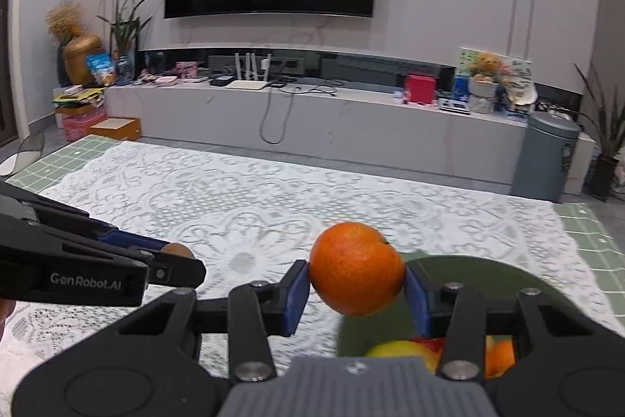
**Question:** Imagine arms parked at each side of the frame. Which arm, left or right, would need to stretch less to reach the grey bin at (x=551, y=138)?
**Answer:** Right.

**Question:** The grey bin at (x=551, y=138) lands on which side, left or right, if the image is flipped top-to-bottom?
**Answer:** Right.

